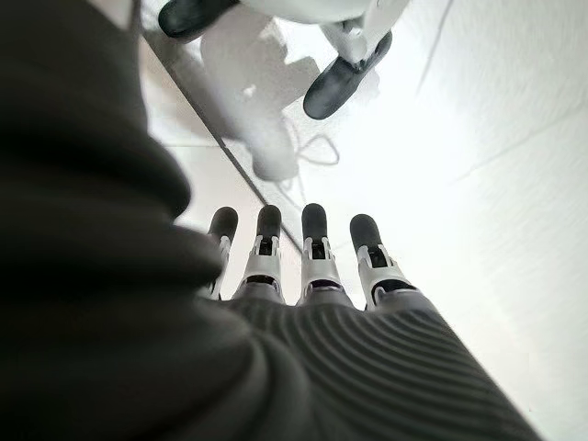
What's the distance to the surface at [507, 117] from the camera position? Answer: Approximately 0.487 meters.
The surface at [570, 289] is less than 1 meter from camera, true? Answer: Yep.
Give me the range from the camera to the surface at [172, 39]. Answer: Approximately 0.577 meters.
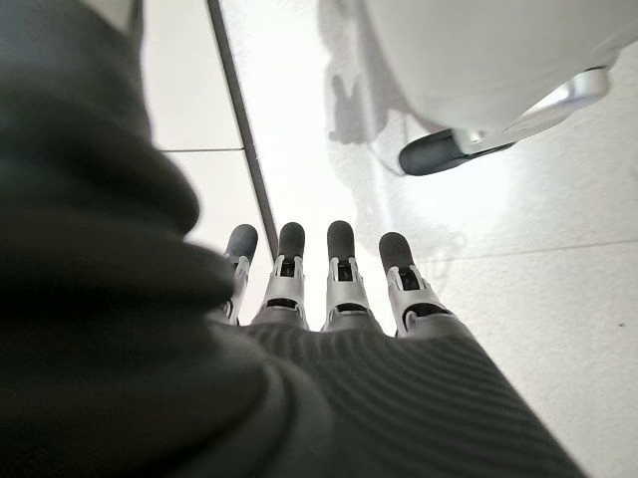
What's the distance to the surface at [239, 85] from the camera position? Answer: Approximately 0.666 meters.
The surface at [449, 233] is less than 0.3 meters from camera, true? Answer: Nope.
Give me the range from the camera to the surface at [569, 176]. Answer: Approximately 0.508 meters.
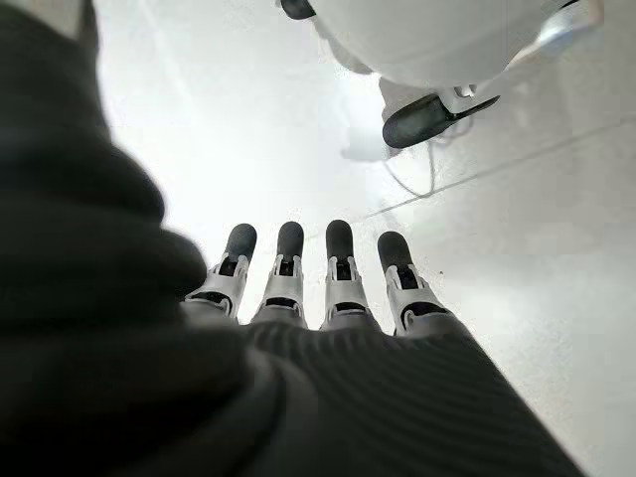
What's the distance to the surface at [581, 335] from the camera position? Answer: Approximately 0.422 meters.
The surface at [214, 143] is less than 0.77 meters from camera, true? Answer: Yep.
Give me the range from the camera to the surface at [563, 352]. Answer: Approximately 0.428 meters.
